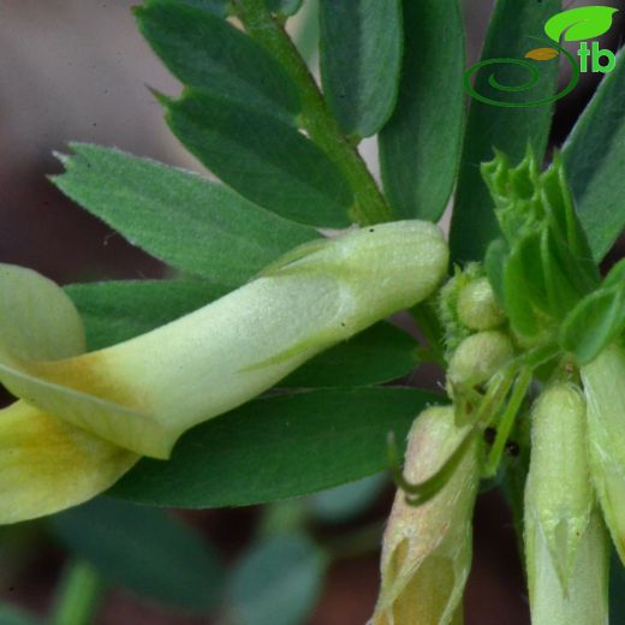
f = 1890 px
[request] Estimate the camera's range to the green leaflet near column 265, row 451. Report lengths in mm.
[reply] About 99 millimetres
[request] Please work out how wide the green leaflet near column 265, row 451 is. Report lengths in mm.
[reply] About 5 millimetres
[request] How wide does the green foliage near column 190, row 296 measure (mm)?
[reply] About 6 millimetres
[request] To grasp the unopened flower near column 563, row 517, what opening width is needed (mm)?
[reply] About 4 millimetres
[request] length the green leaflet near column 265, row 451 please
Report lengths in mm.
[reply] About 18 millimetres
[request] Between the green leaflet near column 265, row 451 and the green stem near column 507, row 422, how far is it (mm)?
[reply] About 15 millimetres
